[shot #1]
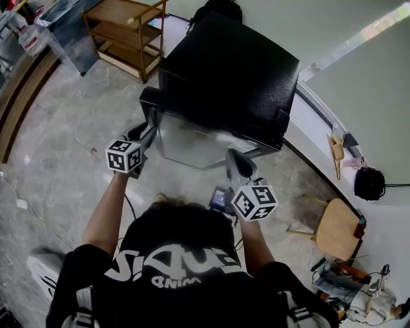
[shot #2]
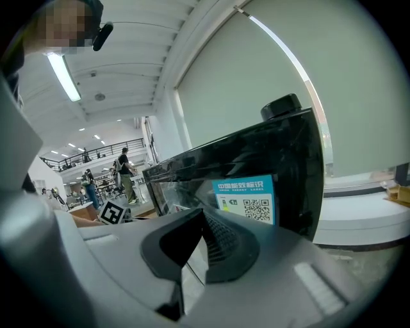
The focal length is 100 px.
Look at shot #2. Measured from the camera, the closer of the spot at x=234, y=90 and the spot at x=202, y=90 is the spot at x=234, y=90.
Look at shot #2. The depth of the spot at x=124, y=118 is 2.24 m.
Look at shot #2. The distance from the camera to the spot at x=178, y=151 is 1.99 m.
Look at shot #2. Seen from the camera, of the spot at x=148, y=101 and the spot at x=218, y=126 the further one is the spot at x=148, y=101.
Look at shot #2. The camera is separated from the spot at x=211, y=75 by 1.12 m.
